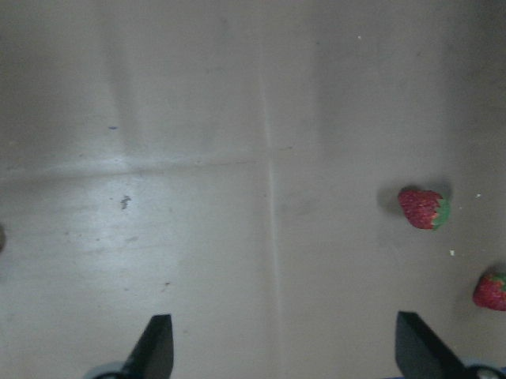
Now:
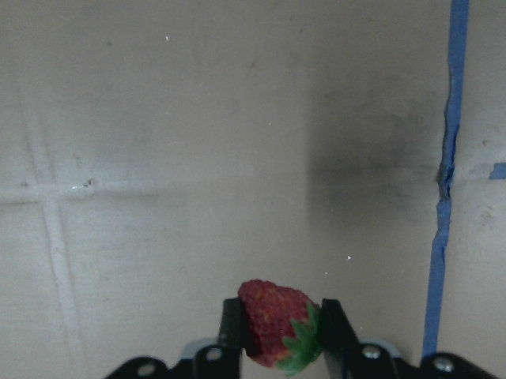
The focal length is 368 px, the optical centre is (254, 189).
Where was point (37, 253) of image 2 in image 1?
[252, 201]
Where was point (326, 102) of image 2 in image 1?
[469, 78]
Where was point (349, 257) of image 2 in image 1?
[478, 195]
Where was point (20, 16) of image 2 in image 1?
[256, 27]
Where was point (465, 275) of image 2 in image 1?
out of view
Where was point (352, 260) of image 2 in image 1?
[480, 198]
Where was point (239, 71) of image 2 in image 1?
[409, 59]
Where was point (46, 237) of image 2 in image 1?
[260, 189]
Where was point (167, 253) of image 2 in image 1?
[346, 197]
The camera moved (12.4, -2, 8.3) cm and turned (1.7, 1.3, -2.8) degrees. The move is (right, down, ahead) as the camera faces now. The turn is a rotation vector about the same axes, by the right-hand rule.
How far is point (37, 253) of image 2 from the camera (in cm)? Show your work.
Match in image 1: (252, 201)
Lens distortion: small
Without the rotation = (252, 201) rotated by (-1.7, -1.3, 2.8) degrees = (243, 212)
Parallax in x = 243 - 37 = 206 px
Pixels from centre = 243 - 254 = -11 px
Depth = (focal length · move right - pixels from centre · move ahead) / parallax = (368 · 12.4 - (-11) · 8.3) / 206 = (4563.2 - (-91.3)) / 206 = 4654.5 / 206 = 22.6 cm
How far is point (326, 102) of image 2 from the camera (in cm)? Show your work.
Match in image 1: (469, 78)
Lens distortion: small
Without the rotation = (469, 78) rotated by (-1.7, -1.3, 2.8) degrees = (461, 101)
Parallax in x = 461 - 326 = 135 px
Pixels from centre = 461 - 254 = 207 px
Depth = (focal length · move right - pixels from centre · move ahead) / parallax = (368 · 12.4 - 207 · 8.3) / 135 = (4563.2 - 1718.1) / 135 = 2845.1 / 135 = 21.1 cm
